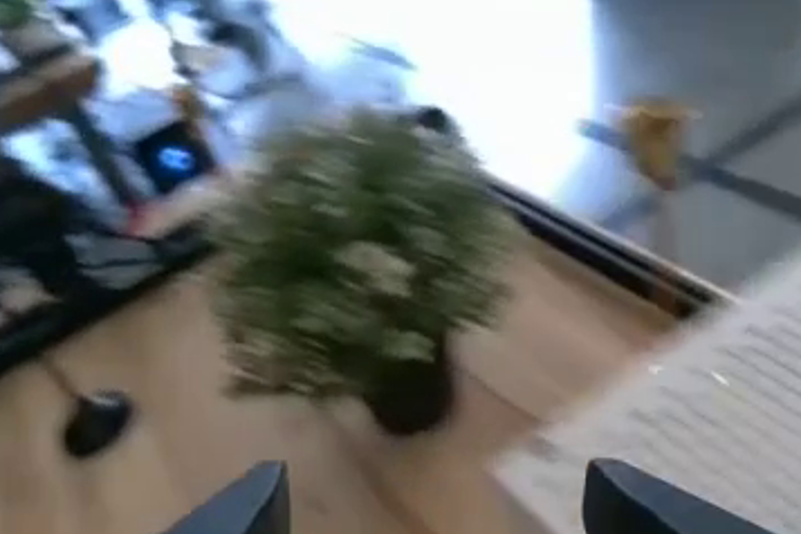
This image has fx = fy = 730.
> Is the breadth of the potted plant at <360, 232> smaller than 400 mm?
yes
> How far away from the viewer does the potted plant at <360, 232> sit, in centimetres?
36.7 cm
